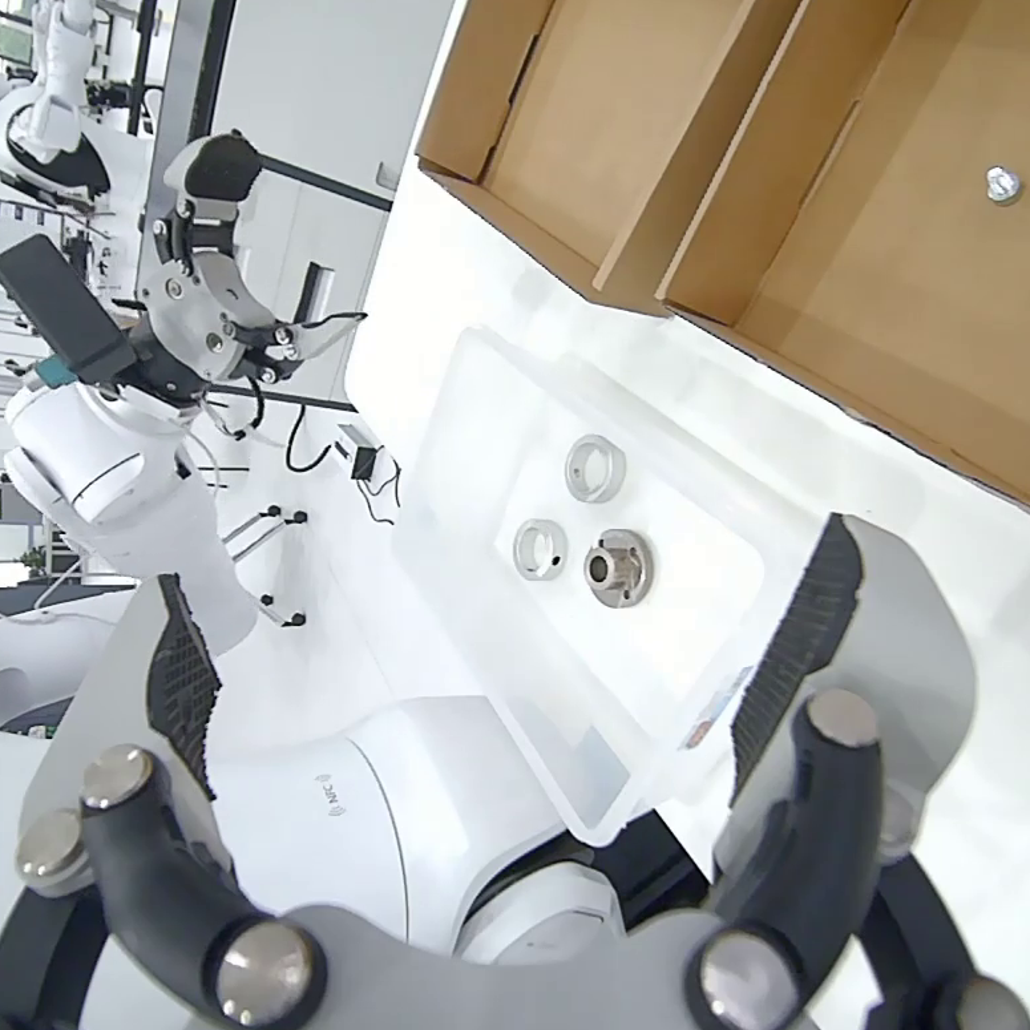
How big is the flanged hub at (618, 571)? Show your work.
Physical span ≈ 5.5 cm
Edge pixels: (618, 529), (618, 608)
Span in pixels = 608 - 529 = 79 px
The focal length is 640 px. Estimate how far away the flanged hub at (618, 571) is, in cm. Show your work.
Depth = focal length * physical span / span in pixels = 640 * 5.5 / 79 = 44.6 cm
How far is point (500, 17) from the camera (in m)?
0.523
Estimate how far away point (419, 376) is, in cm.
69.6
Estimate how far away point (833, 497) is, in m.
0.338
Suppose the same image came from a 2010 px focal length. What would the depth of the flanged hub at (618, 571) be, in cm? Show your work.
Depth = focal length * physical span / span in pixels = 2010 * 5.5 / 79 = 139.9 cm
